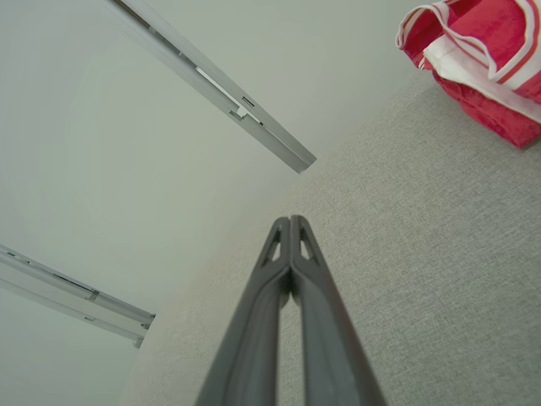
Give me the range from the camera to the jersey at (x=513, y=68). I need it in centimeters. I'd say 16.0 cm.
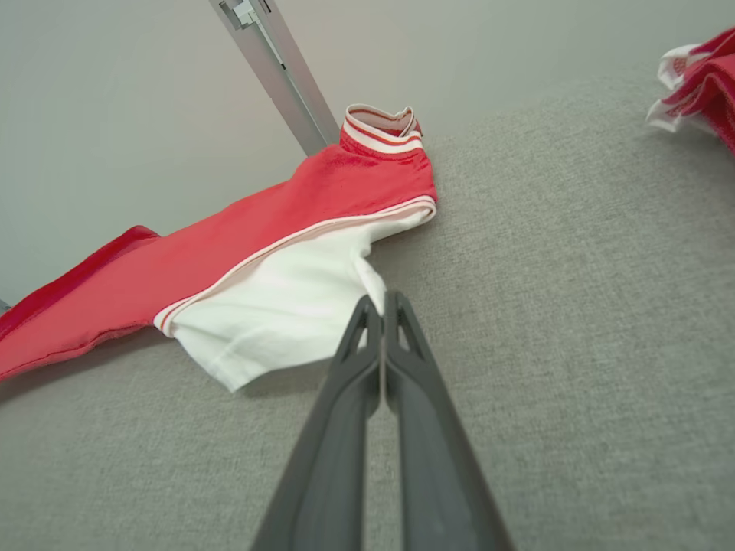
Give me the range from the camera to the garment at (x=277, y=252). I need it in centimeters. I'd say 19.7 cm.
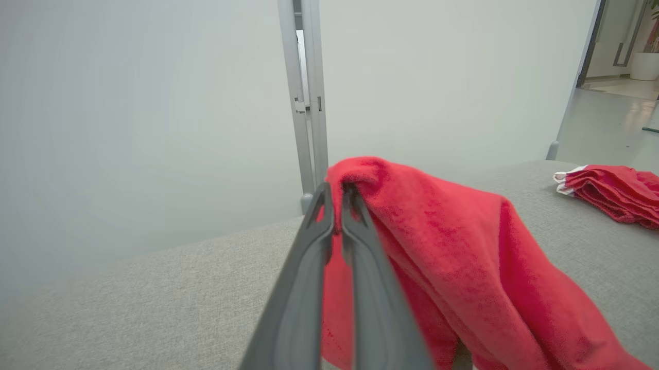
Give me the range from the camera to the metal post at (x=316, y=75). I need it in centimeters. I'd say 57.6 cm.
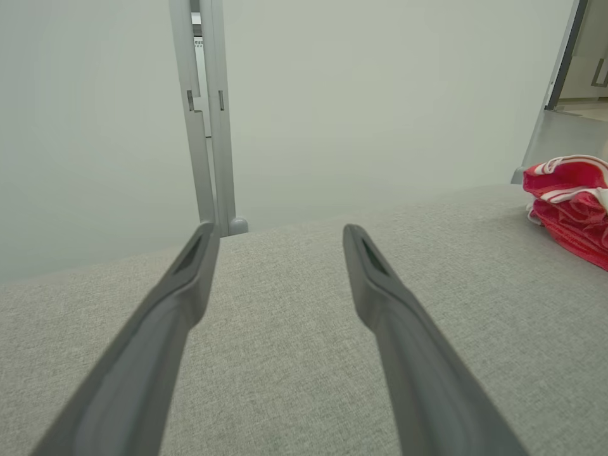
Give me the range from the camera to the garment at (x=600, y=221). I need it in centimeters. I'd say 32.2 cm.
